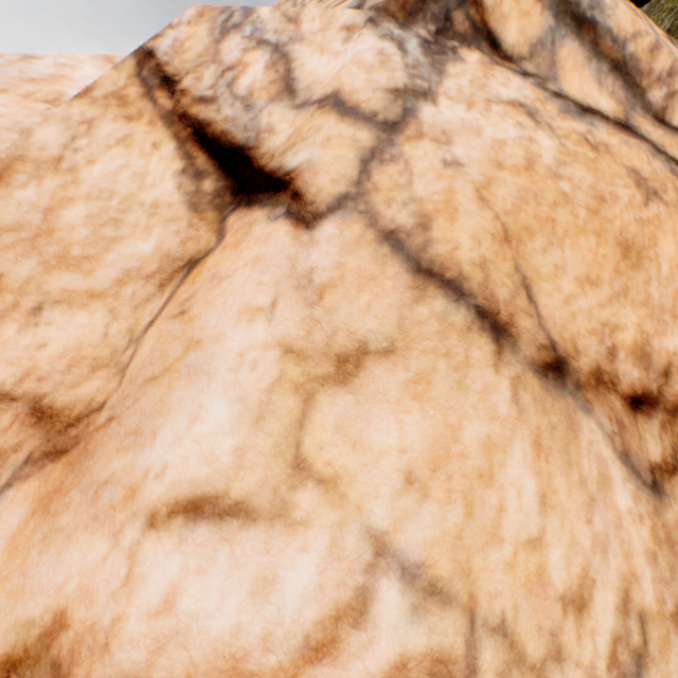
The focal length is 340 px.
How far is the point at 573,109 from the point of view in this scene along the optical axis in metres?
4.05

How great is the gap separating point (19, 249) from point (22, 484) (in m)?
1.97

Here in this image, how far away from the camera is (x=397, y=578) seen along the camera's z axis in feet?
5.70

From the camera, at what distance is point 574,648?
1894 millimetres

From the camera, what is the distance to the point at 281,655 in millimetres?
1581

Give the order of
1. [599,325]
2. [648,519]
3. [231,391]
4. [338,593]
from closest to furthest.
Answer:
[338,593], [231,391], [648,519], [599,325]

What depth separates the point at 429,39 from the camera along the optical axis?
383 cm

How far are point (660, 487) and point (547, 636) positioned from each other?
1.72 meters

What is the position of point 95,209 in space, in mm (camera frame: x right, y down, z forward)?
(-2241, -1196, 3125)

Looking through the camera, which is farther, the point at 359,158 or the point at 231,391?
the point at 359,158

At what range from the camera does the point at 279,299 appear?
2.29 m

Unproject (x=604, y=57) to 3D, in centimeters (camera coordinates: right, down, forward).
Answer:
(351, -372, 448)

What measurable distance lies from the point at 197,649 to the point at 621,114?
667cm

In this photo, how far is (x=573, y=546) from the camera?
212cm

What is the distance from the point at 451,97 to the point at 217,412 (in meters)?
3.73

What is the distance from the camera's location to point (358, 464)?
194cm

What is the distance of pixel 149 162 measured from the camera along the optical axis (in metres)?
3.35

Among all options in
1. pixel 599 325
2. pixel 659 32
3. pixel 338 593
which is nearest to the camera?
pixel 338 593

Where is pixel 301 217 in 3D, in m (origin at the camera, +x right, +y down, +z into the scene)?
(-0.28, -0.92, 2.57)

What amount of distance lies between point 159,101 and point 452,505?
15.0 ft

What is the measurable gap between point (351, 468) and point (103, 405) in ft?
6.39

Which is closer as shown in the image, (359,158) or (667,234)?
(359,158)

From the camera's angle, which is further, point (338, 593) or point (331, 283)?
point (331, 283)
